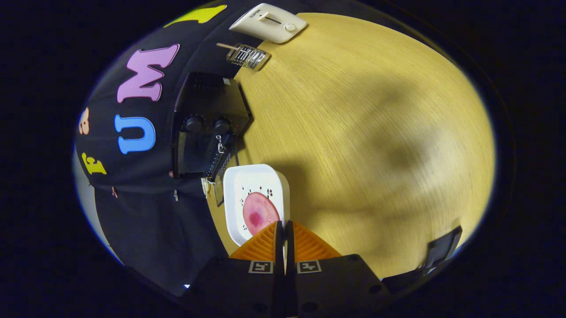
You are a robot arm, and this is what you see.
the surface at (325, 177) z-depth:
21.8 cm.
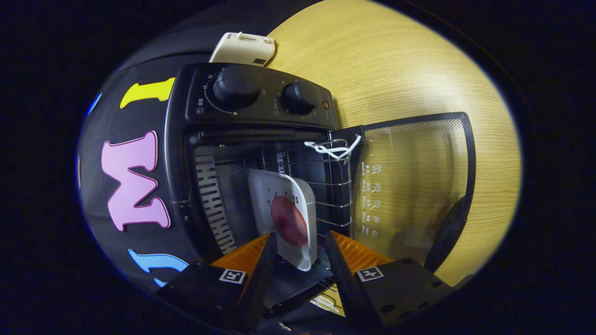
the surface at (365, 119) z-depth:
17.3 cm.
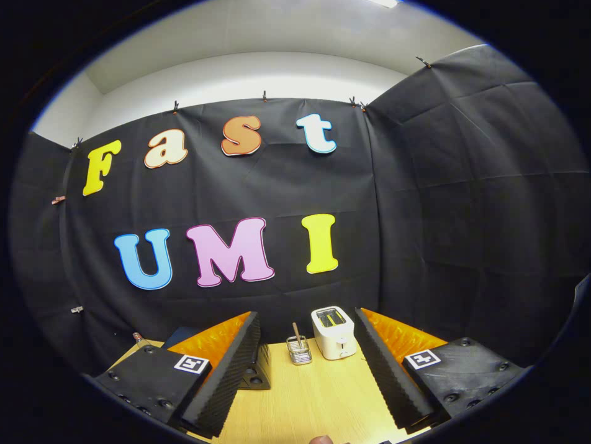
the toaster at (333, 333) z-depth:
53.6 cm.
